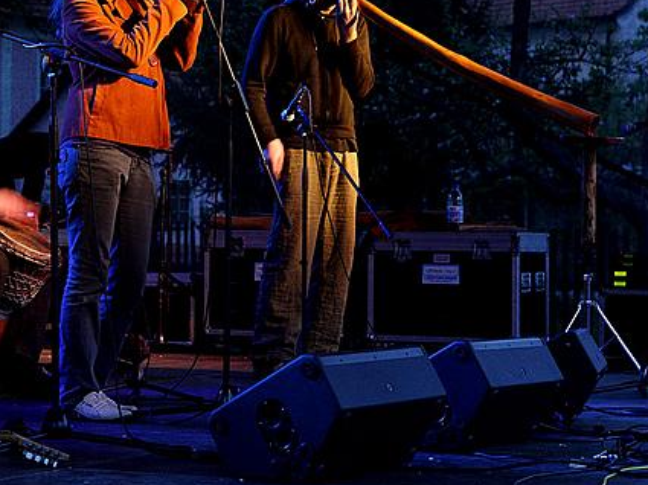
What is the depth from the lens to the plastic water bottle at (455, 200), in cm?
958.6
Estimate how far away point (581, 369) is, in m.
5.199
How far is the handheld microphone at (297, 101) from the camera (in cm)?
531.6
